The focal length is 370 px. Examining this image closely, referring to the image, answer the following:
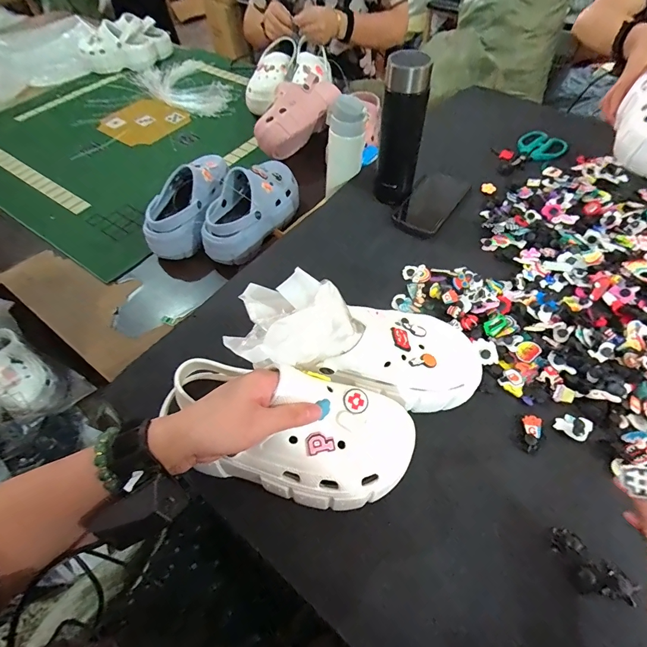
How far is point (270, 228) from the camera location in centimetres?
71.9

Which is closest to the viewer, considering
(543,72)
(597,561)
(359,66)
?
(597,561)

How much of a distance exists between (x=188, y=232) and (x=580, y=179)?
69.4 cm

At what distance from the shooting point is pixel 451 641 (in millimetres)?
316

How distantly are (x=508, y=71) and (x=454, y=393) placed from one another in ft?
6.977

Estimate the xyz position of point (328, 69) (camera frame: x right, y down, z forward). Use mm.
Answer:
(14, -720, 1055)

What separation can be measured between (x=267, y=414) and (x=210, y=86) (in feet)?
3.665

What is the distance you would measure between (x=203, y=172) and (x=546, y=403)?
688 millimetres

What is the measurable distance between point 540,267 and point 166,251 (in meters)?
0.632

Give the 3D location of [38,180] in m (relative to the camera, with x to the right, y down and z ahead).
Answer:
(-0.628, -0.316, 0.823)

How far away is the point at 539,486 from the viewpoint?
0.380 meters

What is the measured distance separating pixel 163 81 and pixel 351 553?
132.6 centimetres

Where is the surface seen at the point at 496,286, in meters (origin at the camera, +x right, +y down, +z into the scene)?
(0.237, -0.050, 0.509)

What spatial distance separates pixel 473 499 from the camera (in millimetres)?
371

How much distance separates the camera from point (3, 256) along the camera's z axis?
80.5 centimetres

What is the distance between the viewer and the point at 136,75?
113.8 cm

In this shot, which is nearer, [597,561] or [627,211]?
[597,561]

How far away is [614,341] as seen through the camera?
0.446m

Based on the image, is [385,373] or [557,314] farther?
[557,314]

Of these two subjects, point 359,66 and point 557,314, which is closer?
point 557,314

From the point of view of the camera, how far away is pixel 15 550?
11.82 inches

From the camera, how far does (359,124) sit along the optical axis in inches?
24.87

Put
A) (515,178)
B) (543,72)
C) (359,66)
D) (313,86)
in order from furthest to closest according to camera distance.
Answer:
1. (543,72)
2. (359,66)
3. (313,86)
4. (515,178)
